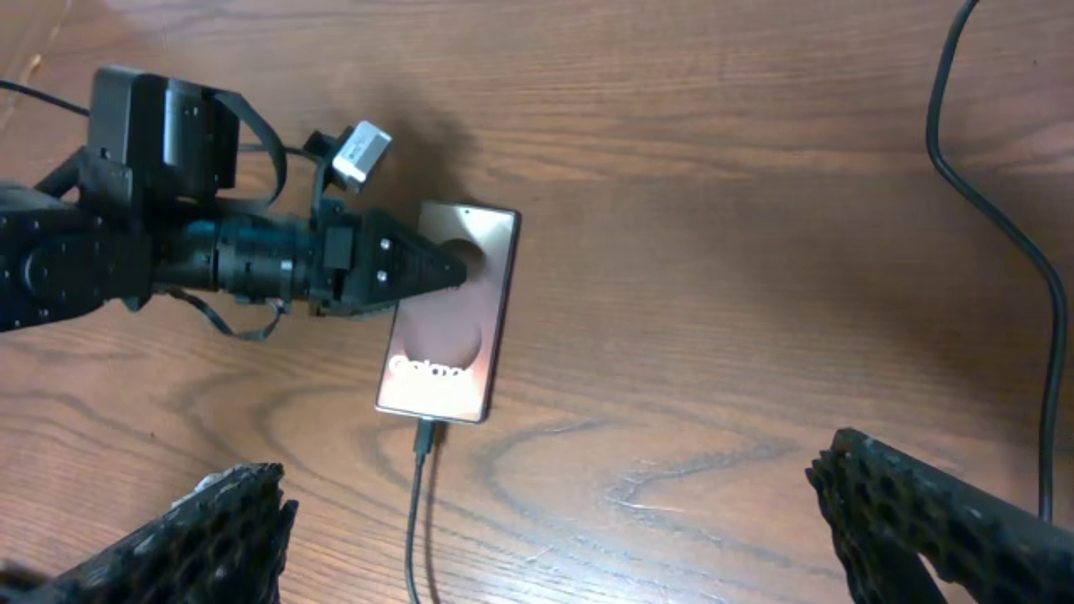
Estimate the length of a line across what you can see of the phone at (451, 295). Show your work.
True size ≈ 16.8 cm
Opposite edges: (430, 416), (468, 204)
Apparent size = √((468 - 430)² + (416 - 204)²) = 215 px
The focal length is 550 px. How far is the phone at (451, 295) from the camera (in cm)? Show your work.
Distance = focal length × true size / apparent size = 550 × 16.8 / 215 = 43.0 cm
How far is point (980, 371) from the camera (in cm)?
30.0
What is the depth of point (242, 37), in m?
0.630
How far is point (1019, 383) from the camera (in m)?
0.293
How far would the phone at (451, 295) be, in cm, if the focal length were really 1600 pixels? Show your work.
Distance = focal length × true size / apparent size = 1600 × 16.8 / 215 = 125.0 cm
